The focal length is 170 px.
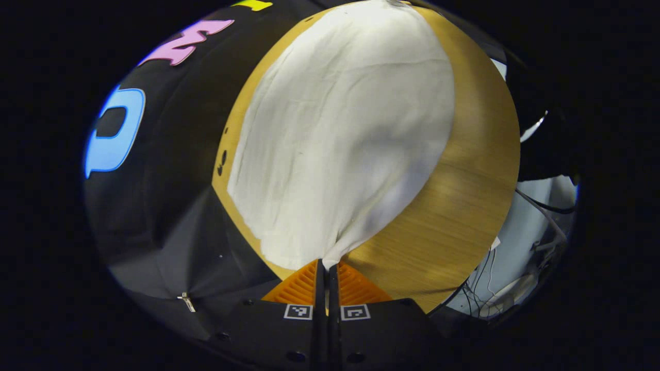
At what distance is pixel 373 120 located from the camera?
13.3 cm

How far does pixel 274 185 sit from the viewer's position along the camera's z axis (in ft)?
0.726

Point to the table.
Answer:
(464, 206)

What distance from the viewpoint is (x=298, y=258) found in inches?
6.97

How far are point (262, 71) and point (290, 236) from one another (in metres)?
0.576

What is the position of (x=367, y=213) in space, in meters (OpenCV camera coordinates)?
(0.031, 0.023, 0.130)

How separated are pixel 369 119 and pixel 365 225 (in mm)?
107

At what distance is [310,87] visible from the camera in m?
0.192

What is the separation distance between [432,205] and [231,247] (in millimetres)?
683

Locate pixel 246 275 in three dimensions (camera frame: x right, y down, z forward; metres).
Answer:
(-0.310, 0.370, 0.481)

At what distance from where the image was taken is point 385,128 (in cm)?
12.6

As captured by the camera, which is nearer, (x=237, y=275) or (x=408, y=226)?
(x=408, y=226)

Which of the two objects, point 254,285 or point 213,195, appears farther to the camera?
point 213,195

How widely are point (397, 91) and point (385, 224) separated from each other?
0.134 m

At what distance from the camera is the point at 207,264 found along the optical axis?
1.401 ft

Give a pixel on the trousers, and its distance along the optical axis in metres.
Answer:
(340, 134), 0.156 metres

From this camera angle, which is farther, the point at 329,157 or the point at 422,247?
the point at 329,157

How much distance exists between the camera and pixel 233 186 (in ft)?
1.130

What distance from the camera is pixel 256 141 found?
281 millimetres
